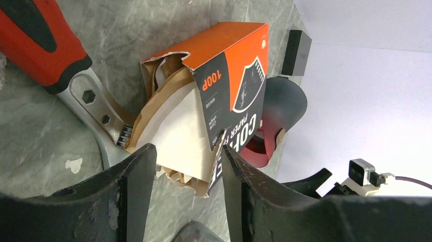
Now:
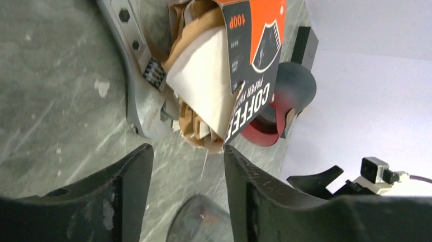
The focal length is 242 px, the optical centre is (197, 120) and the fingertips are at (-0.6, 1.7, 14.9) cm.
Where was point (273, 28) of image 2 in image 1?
[255, 65]
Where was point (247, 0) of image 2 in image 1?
[222, 53]
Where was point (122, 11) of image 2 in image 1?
[85, 93]
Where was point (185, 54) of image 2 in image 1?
[155, 121]
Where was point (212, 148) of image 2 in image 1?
[198, 188]
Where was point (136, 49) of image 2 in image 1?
[106, 122]
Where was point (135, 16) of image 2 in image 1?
[101, 92]
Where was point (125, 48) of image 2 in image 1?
[93, 125]
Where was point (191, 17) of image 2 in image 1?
[164, 75]
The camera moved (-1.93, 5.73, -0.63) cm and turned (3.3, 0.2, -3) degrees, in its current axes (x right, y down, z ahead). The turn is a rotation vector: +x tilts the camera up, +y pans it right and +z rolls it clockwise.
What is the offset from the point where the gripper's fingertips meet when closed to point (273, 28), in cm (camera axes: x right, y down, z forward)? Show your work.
In image 1: (255, 65)
Lens distortion: small
Without the rotation = (255, 65) rotated by (-3.3, -0.2, 3) degrees = (256, 83)
Parallax in y = 83 - 28 = 55 px
Pixels from centre = 83 - 120 = -37 px
Depth = (focal length × move down - pixels from centre × move ahead) / parallax = (242 × 5.73 - (-37) × (-0.63)) / 55 = (1386.66 - 23.31) / 55 = 1363.35 / 55 = 24.8 cm
Right of the camera ≈ 7.9 cm
Down from the camera ≈ -9.6 cm
From the fingertips = (right, down, depth) - fingertips = (7.9, -9.6, 24.8) - (-0.6, 1.7, 14.9) = (8.5, -11.3, 9.9) cm
Would closing now pinch that exact spot? no
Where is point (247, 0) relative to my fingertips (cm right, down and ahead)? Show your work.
In image 1: (222, 53)
Lens distortion: small
Without the rotation = (222, 53) rotated by (-3.3, -0.2, 3) degrees = (224, 69)
Parallax in y = 69 - 0 = 69 px
Pixels from centre = 69 - 120 = -51 px
Depth = (focal length × move down - pixels from centre × move ahead) / parallax = (242 × 5.73 - (-51) × (-0.63)) / 69 = (1386.66 - 32.13) / 69 = 1354.53 / 69 = 19.6 cm
Right of the camera = (x - centre x) × depth / focal length = (247 - 197) × 19.6 / 242 = 4.0 cm
Down from the camera = (y - centre y) × depth / focal length = (0 - 120) × 19.6 / 242 = -9.7 cm
From the fingertips = (right, down, depth) - fingertips = (4.0, -9.7, 19.6) - (-0.6, 1.7, 14.9) = (4.6, -11.4, 4.7) cm
Would closing now pinch that exact spot? no
